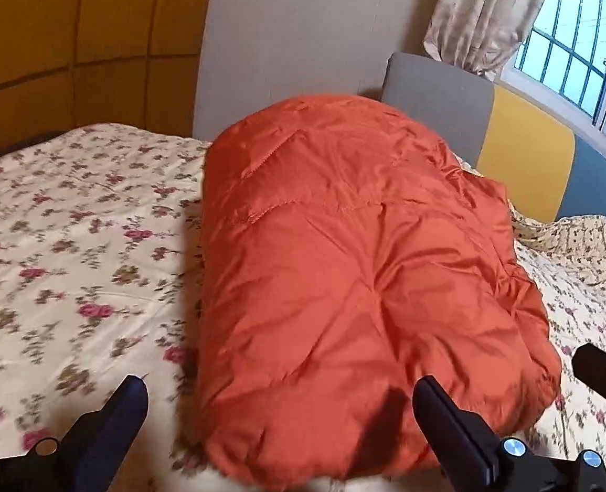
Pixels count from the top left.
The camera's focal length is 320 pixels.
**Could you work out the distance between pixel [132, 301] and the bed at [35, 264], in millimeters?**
From pixel [132, 301] to the bed at [35, 264] it is 130 millimeters.

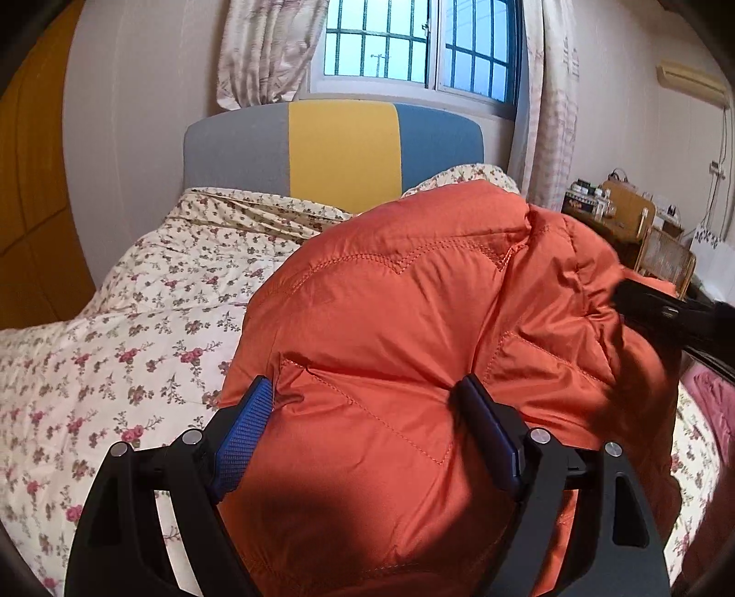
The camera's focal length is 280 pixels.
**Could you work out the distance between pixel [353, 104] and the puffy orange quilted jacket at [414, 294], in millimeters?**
From pixel [353, 104] to the puffy orange quilted jacket at [414, 294] it is 990 millimeters.

